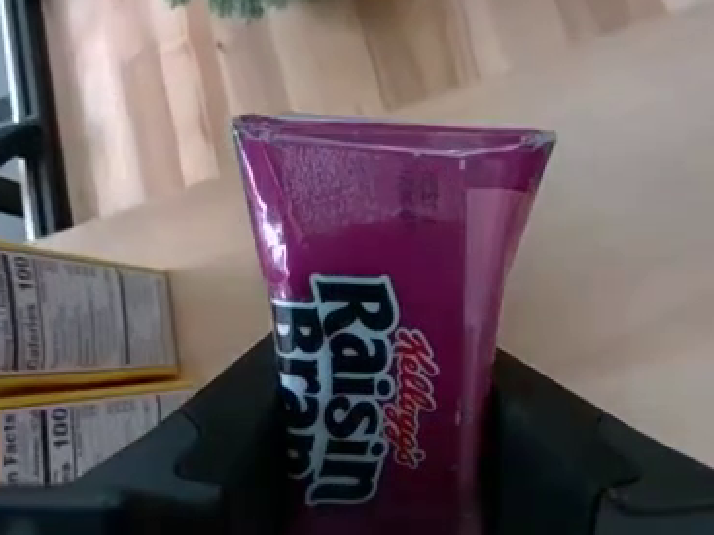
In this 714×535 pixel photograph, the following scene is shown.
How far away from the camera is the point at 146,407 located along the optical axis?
0.665 ft

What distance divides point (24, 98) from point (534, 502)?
1.642 ft

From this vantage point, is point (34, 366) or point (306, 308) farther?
point (34, 366)

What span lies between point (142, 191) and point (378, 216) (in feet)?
1.329

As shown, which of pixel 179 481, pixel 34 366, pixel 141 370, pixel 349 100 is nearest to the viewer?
pixel 179 481

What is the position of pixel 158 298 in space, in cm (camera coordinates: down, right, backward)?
(1.2, -7.7, -24.0)

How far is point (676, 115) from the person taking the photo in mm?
206

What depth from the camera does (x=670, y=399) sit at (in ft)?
0.645

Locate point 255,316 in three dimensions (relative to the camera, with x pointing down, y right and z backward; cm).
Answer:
(1.8, -3.9, -24.0)

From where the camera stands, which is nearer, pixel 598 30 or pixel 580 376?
pixel 580 376

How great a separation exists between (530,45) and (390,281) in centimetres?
33.7

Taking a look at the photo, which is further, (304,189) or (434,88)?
(434,88)

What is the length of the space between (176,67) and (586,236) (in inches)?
13.39

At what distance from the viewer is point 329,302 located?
0.072 m

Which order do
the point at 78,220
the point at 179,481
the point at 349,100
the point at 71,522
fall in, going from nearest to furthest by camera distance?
the point at 71,522 → the point at 179,481 → the point at 349,100 → the point at 78,220

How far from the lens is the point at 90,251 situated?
271 mm

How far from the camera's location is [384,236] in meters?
0.070

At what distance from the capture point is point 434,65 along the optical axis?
38.5 cm

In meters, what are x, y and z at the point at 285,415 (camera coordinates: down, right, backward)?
(0.018, -0.009, -0.078)

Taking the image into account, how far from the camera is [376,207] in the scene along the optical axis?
0.229ft

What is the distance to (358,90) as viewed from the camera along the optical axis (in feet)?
1.311

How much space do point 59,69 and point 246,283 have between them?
0.342 meters
